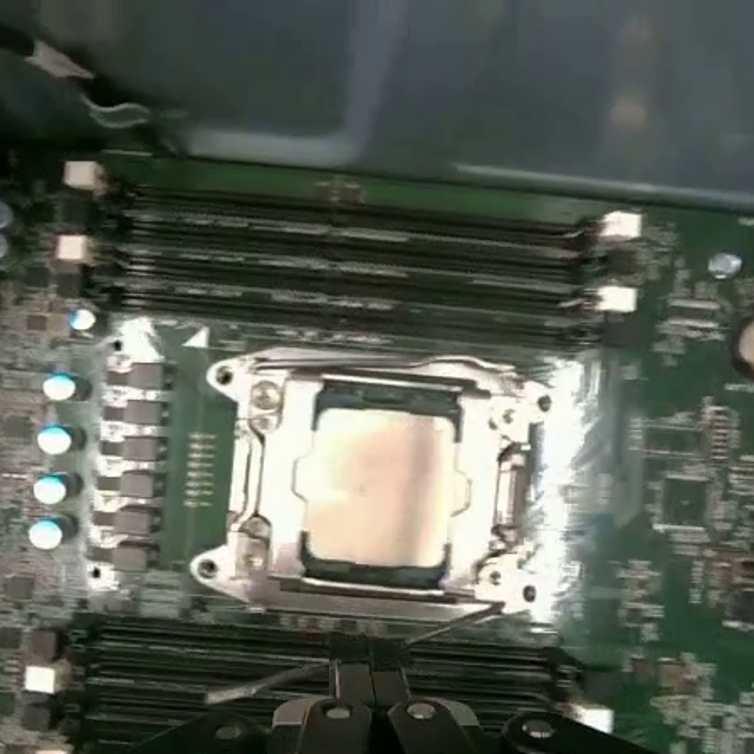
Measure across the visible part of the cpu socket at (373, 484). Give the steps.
Physical size ≈ 8.6 cm
Opposite edges: (232, 478), (526, 491)
Size in the image = √((526 − 232)² + (491 − 478)²) = 294 px
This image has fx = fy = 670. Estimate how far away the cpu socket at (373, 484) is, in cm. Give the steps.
Distance = focal length × physical size ÷ size in the image = 670 × 8.6 ÷ 294 = 19.6 cm
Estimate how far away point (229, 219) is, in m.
0.196
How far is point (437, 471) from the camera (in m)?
0.190
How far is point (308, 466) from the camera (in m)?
0.190
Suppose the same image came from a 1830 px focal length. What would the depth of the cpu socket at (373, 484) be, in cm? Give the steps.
Distance = focal length × physical size ÷ size in the image = 1830 × 8.6 ÷ 294 = 53.5 cm
